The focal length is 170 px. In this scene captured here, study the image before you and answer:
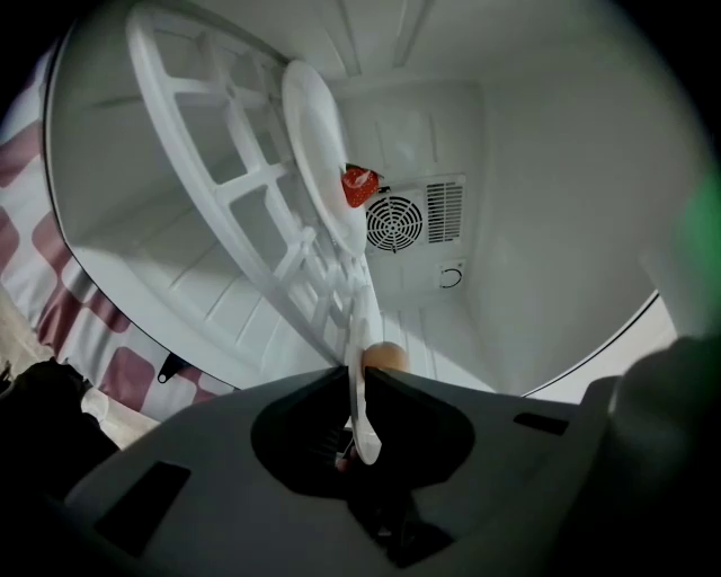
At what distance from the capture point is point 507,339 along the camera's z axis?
17.7cm

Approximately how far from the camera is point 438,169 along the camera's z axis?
0.547 ft

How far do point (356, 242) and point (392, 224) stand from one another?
103mm

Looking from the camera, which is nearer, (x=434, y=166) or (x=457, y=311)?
(x=434, y=166)

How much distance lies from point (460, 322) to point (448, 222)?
0.171m

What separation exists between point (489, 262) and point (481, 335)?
4.77 inches

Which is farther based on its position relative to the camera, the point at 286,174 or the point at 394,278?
the point at 394,278

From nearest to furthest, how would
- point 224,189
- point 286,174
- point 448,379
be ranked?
point 224,189 → point 286,174 → point 448,379

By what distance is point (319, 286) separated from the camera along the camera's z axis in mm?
102

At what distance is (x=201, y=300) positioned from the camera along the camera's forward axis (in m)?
0.178

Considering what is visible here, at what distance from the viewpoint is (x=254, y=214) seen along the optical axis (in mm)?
222

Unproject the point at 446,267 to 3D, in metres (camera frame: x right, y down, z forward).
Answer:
(0.146, -0.032, 0.267)

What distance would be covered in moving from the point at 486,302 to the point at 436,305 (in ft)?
0.305

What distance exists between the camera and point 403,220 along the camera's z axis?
209 mm

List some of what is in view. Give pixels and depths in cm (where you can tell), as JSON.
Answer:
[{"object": "white plate", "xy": [363, 418]}, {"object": "egg", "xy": [385, 357]}, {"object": "white slatted shelf", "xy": [260, 215], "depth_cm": 22.5}, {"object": "round fan grille", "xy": [394, 222], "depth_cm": 21.3}]

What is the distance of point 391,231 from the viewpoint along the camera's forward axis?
221 mm

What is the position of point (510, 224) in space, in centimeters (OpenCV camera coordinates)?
(16.6, -6.8, 14.5)

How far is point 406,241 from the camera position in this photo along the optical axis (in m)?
0.235
